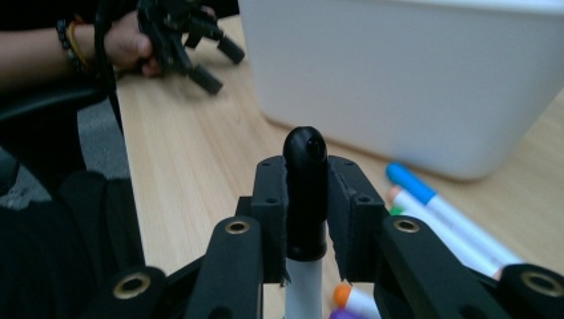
Input: How far does the black-capped marker near x=305, y=193 lie from the point of view of this shot? In cm, please. Tell me briefly.
Output: It's roughly 9.8 cm from the lens.
Input: Depth reading at the point at x=309, y=279? In cm, please. Tell me briefly.
Output: Close to 11.3 cm.
Input: What distance is the point at x=178, y=291 from the camera at? In cm, please. Tell me briefly.
Output: I'd estimate 6.2 cm.
Input: Report the depth value at the point at x=212, y=29. In cm, please. Tell me briefly.
Output: Close to 39.4 cm.
Input: The point at x=180, y=91 is how far from the camera? In cm, please. Tell me briefly.
Output: Close to 38.8 cm.
Input: From the viewpoint of this shot, is the point at x=41, y=61 under 81 cm away? (Y/N)
Output: Y.
Input: what's the real distance the point at x=309, y=279 to the black-capped marker near x=305, y=193
In cm, please. Tell me briefly.
Output: The distance is about 3.9 cm.
Input: Taking depth into account, what's the distance between the point at x=180, y=91 and the point at x=178, y=291? In cm, please. Tell me briefly.
Output: They're about 36.5 cm apart.
